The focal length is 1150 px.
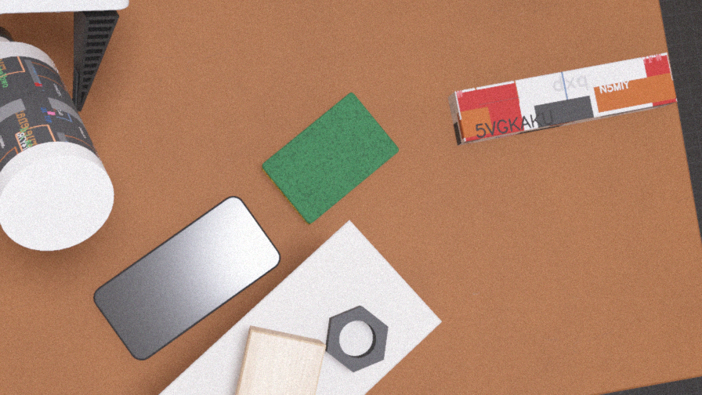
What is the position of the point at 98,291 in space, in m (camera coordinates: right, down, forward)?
(-0.221, 0.082, 1.006)

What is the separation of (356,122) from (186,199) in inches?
6.59

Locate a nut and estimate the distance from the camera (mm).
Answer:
(374, 349), 763 mm

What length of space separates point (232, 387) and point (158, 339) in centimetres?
25.2

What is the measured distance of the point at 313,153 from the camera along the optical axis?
1.01m

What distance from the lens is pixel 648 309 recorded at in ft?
3.48

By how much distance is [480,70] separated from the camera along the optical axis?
1060 mm

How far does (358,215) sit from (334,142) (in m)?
0.07

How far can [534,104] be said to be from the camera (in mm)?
1026

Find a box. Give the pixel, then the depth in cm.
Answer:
(562,99), 102.9 cm

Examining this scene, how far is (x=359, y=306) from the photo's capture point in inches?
30.58

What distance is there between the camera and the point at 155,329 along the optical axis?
1.01 meters

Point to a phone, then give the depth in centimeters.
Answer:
(186,277), 101.4 centimeters

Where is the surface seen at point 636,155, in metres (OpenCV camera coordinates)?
(0.266, -0.039, 1.070)

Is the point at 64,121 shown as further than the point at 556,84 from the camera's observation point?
No

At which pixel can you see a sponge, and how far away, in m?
(330,158), 1.015 m

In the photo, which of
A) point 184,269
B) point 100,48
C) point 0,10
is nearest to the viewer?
point 0,10

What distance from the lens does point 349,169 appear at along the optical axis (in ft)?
3.33

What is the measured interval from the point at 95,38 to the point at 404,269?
1.385 feet

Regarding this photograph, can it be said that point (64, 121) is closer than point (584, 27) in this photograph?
Yes

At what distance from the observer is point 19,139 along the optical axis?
0.66 m
